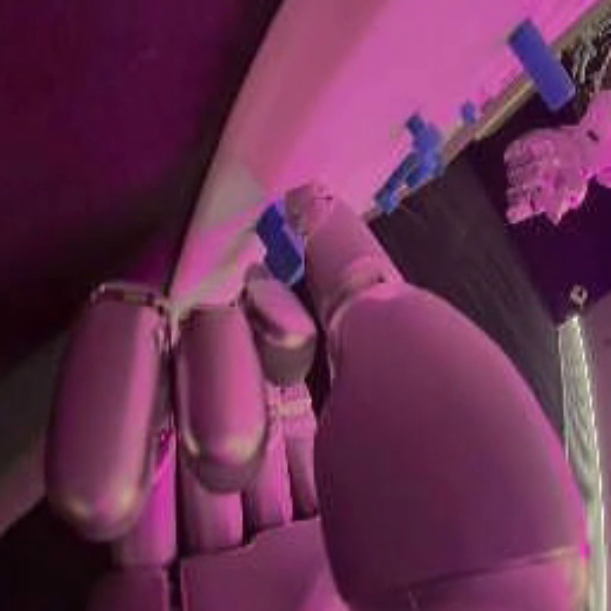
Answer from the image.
Input: Need depth of the surface at x=298, y=67 from the camera. In centimetres, please.
Output: 6.3 cm
Input: How far away from the viewer does the surface at x=609, y=248 sit, in centimetres?
Output: 187.2 cm
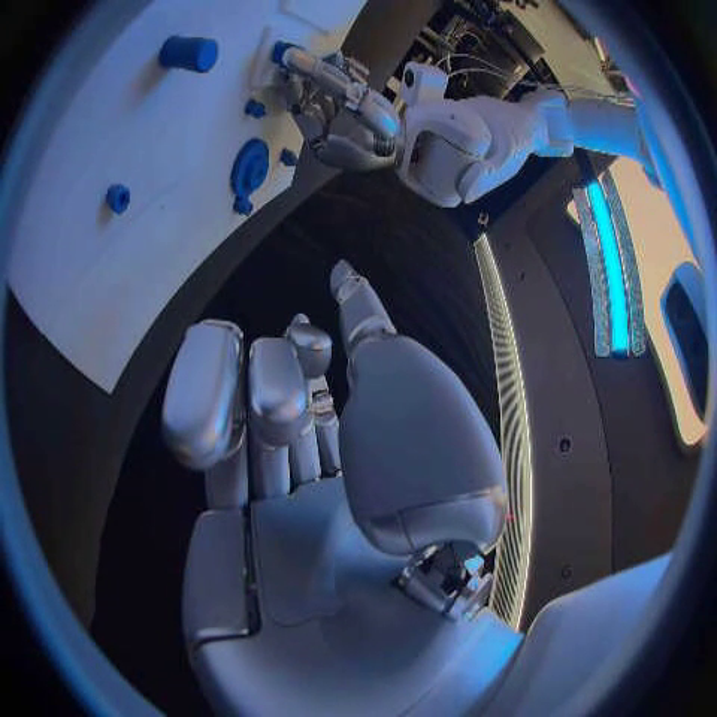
Input: Need depth of the surface at x=209, y=197 from the camera. In centimetres, please.
Output: 15.3 cm
Input: How far away from the viewer does the surface at x=501, y=227 sit, in centimetres?
Output: 194.7 cm
